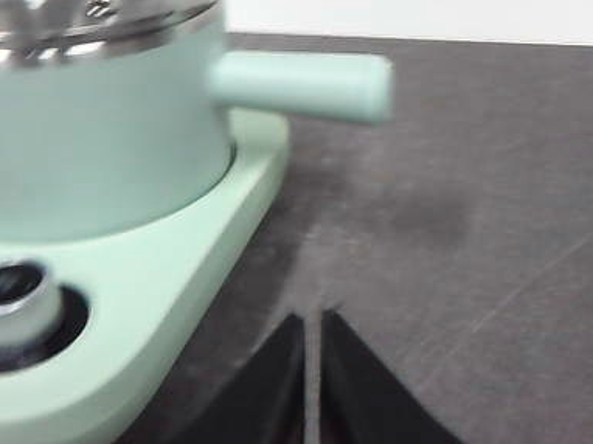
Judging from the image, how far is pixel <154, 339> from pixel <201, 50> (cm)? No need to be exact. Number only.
13
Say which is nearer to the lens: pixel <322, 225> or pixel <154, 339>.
pixel <154, 339>
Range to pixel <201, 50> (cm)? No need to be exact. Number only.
31
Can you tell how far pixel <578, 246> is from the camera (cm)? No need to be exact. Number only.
38
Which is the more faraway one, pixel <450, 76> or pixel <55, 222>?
pixel <450, 76>
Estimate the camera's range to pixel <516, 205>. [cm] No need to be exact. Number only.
42
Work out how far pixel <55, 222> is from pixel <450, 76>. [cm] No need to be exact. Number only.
41
